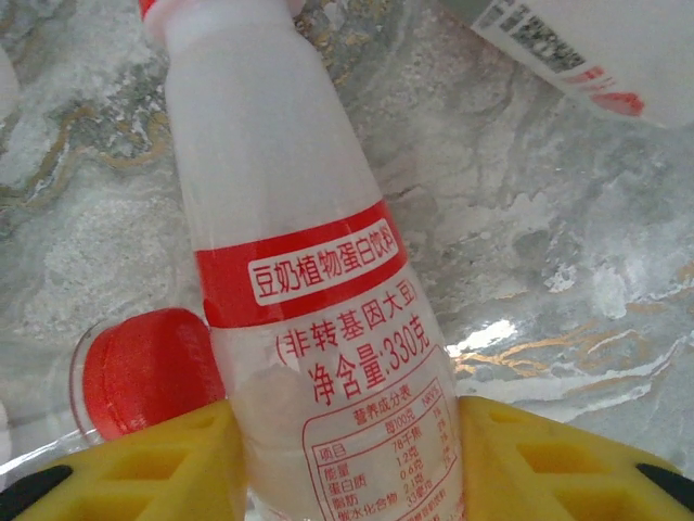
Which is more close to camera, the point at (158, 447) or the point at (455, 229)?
point at (158, 447)

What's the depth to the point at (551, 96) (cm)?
10.8

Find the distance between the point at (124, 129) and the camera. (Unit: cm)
11.3

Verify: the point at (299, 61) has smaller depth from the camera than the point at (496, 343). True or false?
True.

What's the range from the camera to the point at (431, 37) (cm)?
10.5

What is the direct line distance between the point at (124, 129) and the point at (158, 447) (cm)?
8.4

